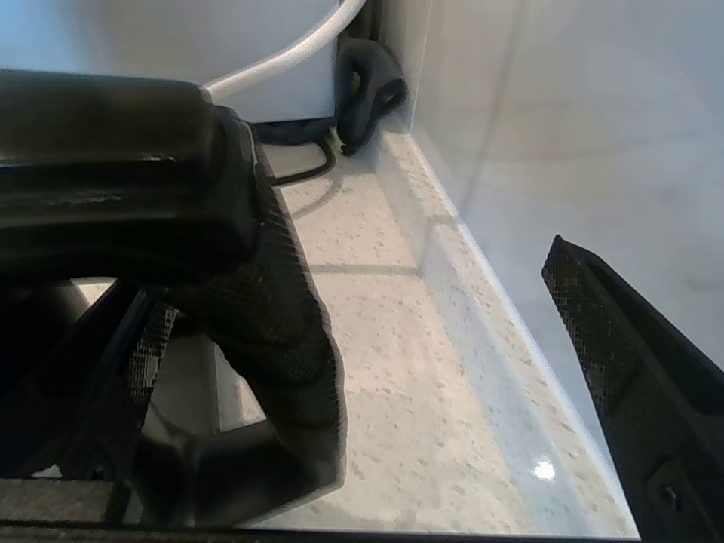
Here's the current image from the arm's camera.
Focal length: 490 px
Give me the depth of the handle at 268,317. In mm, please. The depth is 92 millimeters.
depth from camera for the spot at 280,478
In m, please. About 0.150 meters from the camera.
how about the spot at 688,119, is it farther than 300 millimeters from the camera no
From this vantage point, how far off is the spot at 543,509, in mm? The camera is 213 millimeters from the spot at 543,509.
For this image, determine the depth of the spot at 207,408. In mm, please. 233 millimeters or so.
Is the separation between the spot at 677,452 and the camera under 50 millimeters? no
